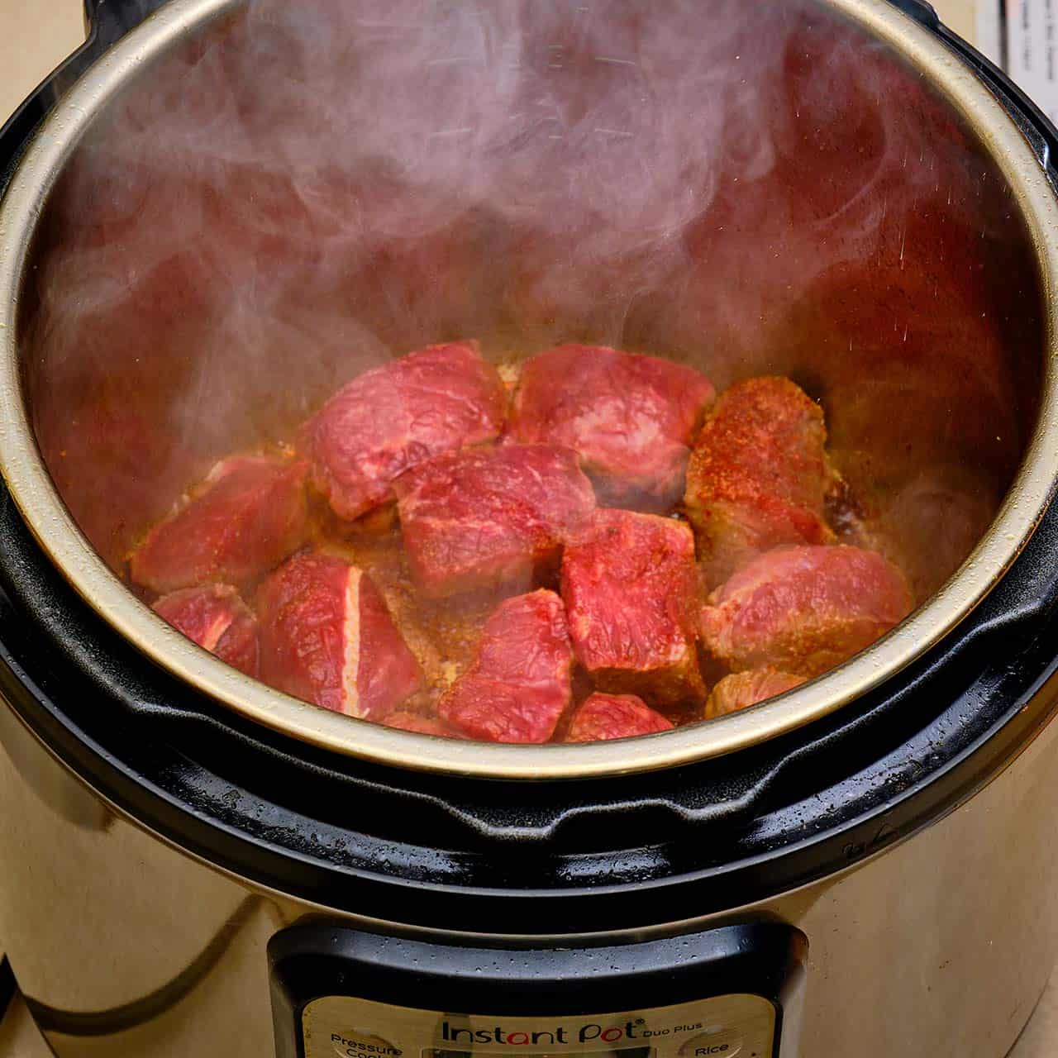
What does the instant pot logo text measure lengthwise (cm)? 4.2
Need the farther of the instant pot logo text and the raw red meat chunk at pixel 614,417 from the camera. raw red meat chunk
What's the depth to the beef cube at pixel 803,609 (cm)? 53.1
Distance between the raw red meat chunk at pixel 614,417 and the instant pot logo text at pixel 545,1034 please
[cm] 23.2
I'd like the real length of the beef cube at pixel 803,609, please. [cm] 5.7
